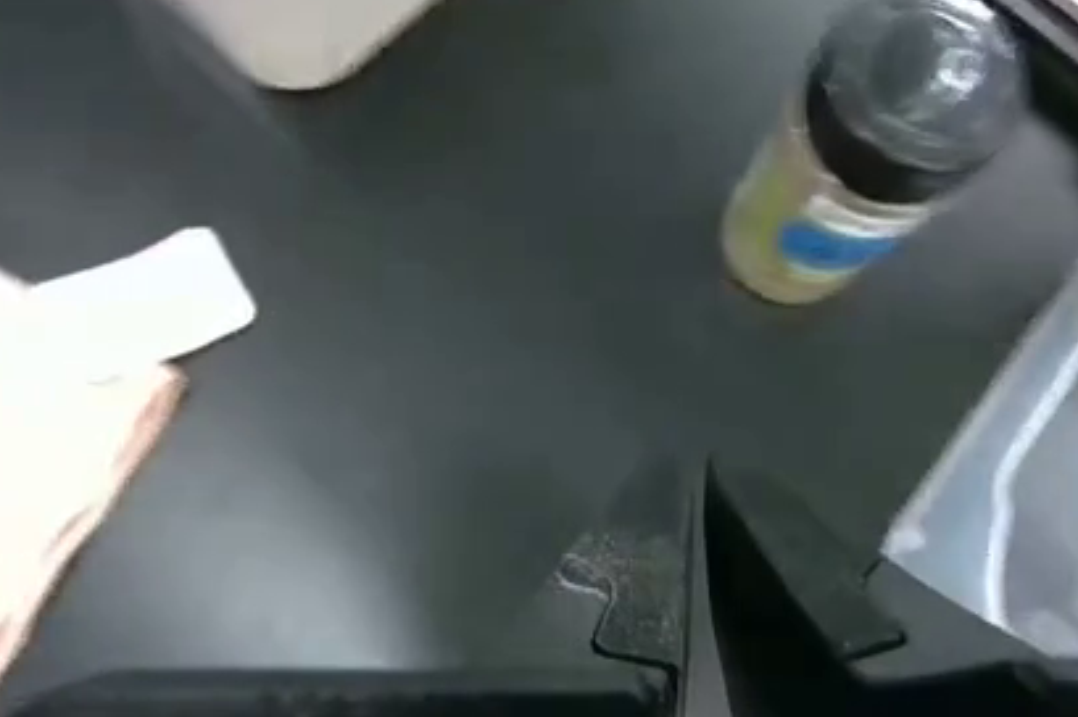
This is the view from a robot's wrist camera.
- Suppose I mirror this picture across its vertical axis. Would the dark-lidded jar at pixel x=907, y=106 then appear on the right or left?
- Left
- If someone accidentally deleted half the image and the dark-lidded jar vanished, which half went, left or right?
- Right
